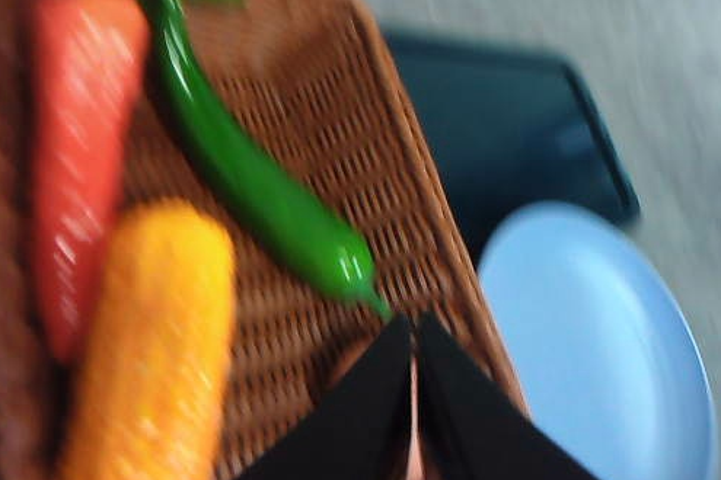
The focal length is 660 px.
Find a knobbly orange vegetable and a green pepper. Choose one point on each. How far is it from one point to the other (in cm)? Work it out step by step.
Knobbly orange vegetable: pixel (146, 418), depth ≈ 20.0 cm
Green pepper: pixel (308, 237), depth ≈ 28.4 cm
Difference across the image ≈ 5.7 cm
Depth difference = 28.4 − 20.0 = 8.4 cm
Straight-line distance = √(difference across the image² + depth difference²) = √(5.7² + 8.4²) = 10.2 cm
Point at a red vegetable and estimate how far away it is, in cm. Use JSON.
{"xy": [91, 25], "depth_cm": 24.2}
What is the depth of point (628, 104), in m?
0.614
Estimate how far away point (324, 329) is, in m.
0.304
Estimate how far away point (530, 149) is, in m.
0.481
